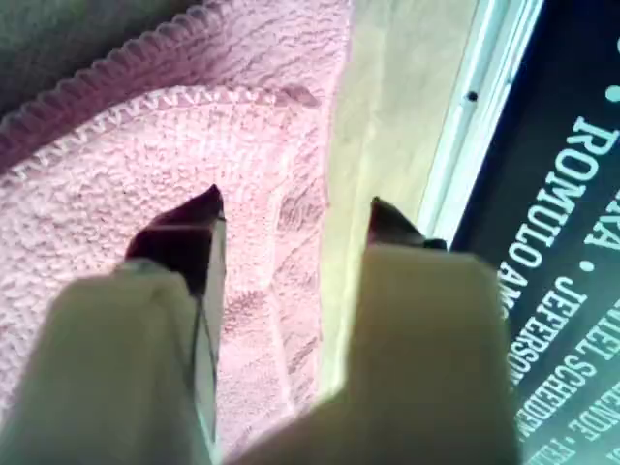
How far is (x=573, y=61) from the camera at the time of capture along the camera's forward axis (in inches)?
11.55

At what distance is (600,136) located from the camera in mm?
315

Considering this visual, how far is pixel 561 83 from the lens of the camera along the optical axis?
1.005 ft

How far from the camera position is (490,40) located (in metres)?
0.252

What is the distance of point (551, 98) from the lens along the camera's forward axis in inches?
12.43

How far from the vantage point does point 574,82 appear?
11.87 inches

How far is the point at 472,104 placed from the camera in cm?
27.5

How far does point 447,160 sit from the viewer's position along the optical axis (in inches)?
12.09

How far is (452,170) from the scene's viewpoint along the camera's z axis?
31.4cm
